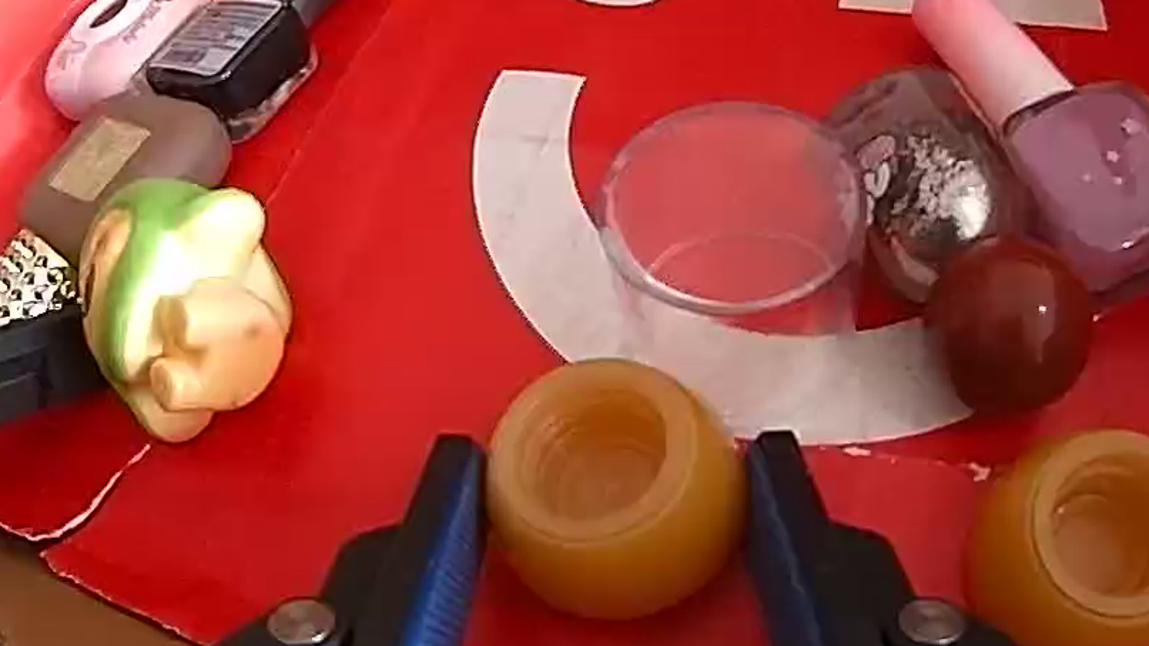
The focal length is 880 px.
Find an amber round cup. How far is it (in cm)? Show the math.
Position in the image: (616, 486)
Edges: (617, 360), (617, 622)
Size in pixels = 622 - 360 = 262 px
Real size ≈ 3.6 cm
Depth = focal length * real size / size in pixels = 880 * 3.6 / 262 = 12.1 cm
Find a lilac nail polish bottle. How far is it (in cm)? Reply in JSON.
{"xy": [1106, 177], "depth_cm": 12.7}
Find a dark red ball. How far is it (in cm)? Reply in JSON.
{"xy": [1010, 320], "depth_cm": 11.5}
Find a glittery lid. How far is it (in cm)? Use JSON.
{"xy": [924, 177], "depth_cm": 12.7}
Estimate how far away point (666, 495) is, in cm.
10.5
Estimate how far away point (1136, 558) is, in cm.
9.5
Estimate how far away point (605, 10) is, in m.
0.205
